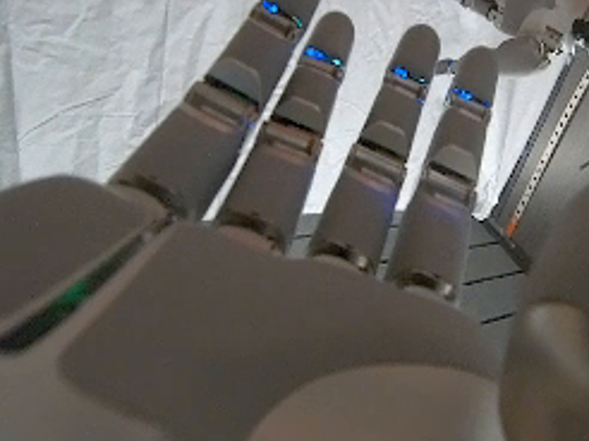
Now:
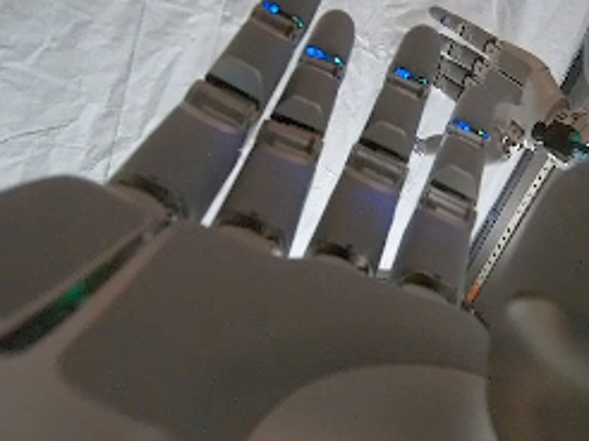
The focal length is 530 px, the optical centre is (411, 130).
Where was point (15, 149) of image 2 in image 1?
[66, 123]
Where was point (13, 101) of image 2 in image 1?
[58, 76]
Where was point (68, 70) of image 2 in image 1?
[106, 39]
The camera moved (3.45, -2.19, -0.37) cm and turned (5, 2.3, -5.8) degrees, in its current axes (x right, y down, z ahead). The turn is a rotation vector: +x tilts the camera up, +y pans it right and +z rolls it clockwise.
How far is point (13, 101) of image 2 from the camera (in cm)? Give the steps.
In image 1: (58, 76)
Lens distortion: small
Without the rotation = (58, 76) rotated by (-5, -2.3, 5.8) degrees = (35, 84)
Disparity in x = 35 - 13 = 22 px
Pixels from centre = 35 - 411 = -376 px
Depth = (focal length × move right - pixels from centre × move ahead) / disparity = (530 × 3.45 - (-376) × (-0.37)) / 22 = (1828.5 - 139.12) / 22 = 1689.38 / 22 = 76.8 cm
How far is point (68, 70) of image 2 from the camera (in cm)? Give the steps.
In image 1: (106, 39)
Lens distortion: small, but non-square pixels can throw off triangulation
Estimated depth ≈ 79.8 cm
